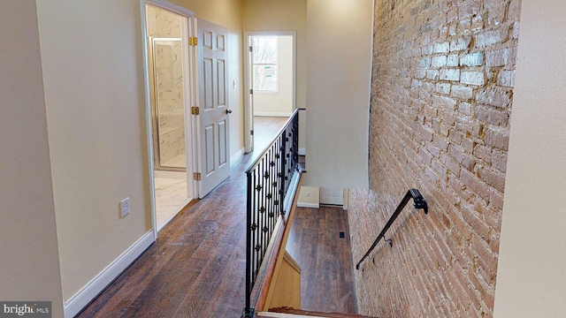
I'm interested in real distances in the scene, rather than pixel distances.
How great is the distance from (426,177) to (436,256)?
16.8 inches

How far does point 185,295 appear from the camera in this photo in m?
2.72

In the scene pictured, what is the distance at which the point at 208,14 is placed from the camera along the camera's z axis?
4812mm

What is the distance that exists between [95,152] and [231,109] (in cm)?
345

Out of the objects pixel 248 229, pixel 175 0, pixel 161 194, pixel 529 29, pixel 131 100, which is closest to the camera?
pixel 529 29

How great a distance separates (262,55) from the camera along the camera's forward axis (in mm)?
12328

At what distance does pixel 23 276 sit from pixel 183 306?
1.90 m

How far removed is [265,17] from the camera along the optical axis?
6340mm

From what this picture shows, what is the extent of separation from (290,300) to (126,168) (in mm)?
2099

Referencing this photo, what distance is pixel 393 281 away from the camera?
2.75 m

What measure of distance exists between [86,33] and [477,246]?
8.07ft

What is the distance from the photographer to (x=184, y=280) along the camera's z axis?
2.90 meters

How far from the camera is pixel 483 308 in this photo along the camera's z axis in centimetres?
130

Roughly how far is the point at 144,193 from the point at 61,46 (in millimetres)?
1410

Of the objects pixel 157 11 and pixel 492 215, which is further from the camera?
pixel 157 11

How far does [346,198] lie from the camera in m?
7.73

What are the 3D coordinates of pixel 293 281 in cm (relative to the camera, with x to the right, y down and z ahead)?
(11, 130, 429)

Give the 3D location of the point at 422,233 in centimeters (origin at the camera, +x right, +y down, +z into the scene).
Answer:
(72, 39, 209)

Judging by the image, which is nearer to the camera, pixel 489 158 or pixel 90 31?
pixel 489 158

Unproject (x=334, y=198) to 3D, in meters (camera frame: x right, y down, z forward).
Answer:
(1.00, 0.76, 7.85)

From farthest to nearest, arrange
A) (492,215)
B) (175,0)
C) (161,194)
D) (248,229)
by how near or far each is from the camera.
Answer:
(161,194) > (175,0) > (248,229) > (492,215)

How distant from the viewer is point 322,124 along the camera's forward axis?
4.86 m

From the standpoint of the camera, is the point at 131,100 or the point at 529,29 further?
the point at 131,100
